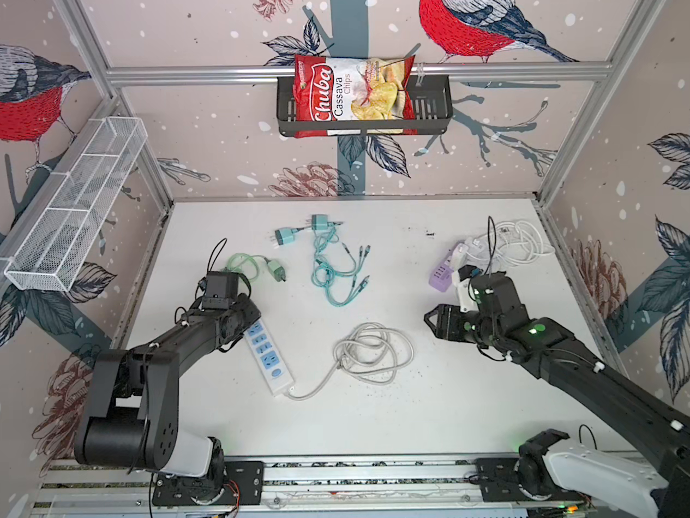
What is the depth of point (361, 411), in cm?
83.5
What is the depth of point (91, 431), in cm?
44.0
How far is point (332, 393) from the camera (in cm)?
85.8
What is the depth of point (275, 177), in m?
1.249
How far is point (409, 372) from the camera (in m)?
0.888
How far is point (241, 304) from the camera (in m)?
0.866
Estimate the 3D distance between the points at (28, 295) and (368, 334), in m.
0.695
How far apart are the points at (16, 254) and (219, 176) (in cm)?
63.6
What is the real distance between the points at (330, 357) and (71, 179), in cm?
65.9
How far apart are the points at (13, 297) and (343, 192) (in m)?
0.872
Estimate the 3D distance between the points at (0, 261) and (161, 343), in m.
0.348
